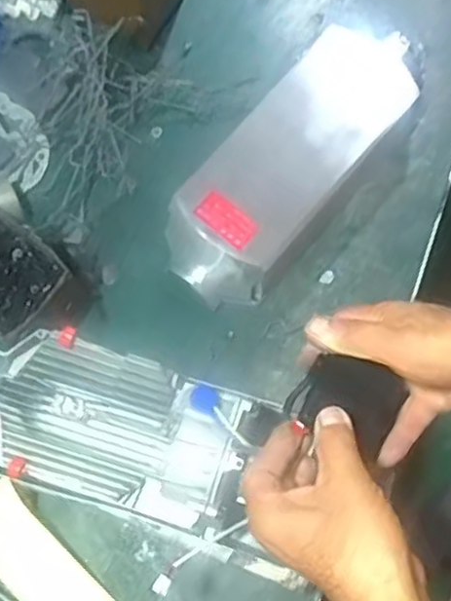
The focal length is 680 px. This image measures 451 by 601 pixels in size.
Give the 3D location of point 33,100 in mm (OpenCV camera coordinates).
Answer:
(-218, -219, 836)

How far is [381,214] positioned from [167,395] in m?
0.386

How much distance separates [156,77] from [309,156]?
21.1cm

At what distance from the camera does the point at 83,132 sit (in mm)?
821

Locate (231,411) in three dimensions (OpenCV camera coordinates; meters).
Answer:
(0.005, 0.092, 0.547)

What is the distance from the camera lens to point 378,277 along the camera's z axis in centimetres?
77.3

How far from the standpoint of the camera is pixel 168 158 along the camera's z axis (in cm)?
84.8

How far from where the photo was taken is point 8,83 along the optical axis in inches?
33.23

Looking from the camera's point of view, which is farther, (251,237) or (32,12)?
(32,12)

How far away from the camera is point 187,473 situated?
21.07 inches

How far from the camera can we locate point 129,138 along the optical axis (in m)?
0.833

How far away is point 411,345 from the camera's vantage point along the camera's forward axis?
16.02 inches

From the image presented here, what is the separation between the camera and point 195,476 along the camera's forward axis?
533mm

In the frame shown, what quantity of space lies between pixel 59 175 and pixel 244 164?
0.215 meters

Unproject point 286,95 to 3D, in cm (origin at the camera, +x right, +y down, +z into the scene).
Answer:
(6.8, -21.7, 79.8)

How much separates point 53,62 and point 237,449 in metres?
0.529

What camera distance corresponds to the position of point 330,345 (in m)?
0.439

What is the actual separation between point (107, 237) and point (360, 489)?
1.671 feet

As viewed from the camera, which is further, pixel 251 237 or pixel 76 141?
pixel 76 141

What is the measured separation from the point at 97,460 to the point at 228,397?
11.8cm
